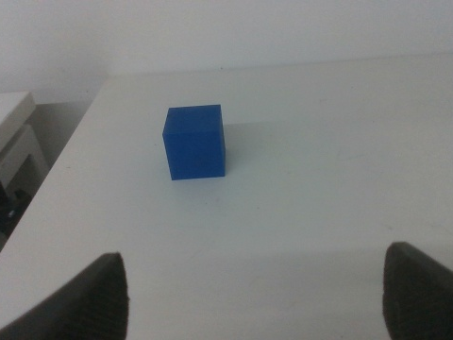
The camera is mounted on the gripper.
**Question:** Would the blue cube go between two walls 20 mm apart?
A) No B) Yes
**Answer:** A

**Question:** How much distance separates the camera from the blue cube?
A) 372 mm B) 265 mm
**Answer:** A

